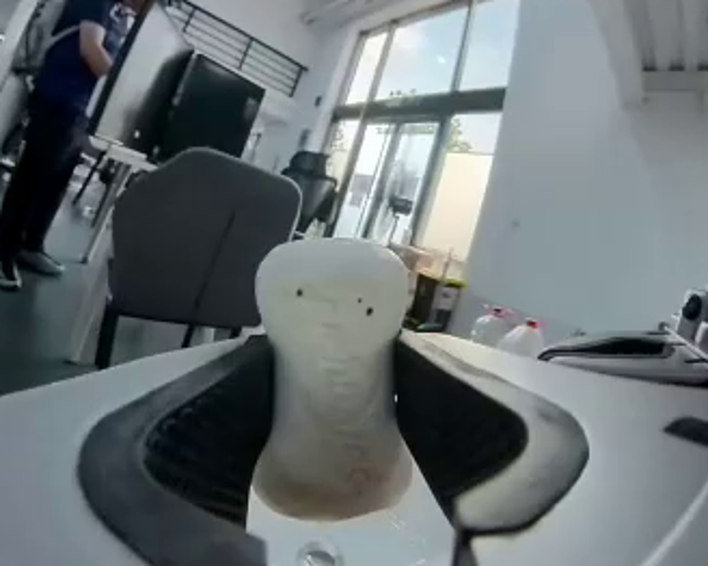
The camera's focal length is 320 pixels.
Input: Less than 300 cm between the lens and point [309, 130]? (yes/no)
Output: no
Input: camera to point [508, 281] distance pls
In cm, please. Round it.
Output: Estimated at 287 cm.
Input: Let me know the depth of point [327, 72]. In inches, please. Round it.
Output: It's about 195 in away.
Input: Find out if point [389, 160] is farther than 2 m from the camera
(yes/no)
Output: yes
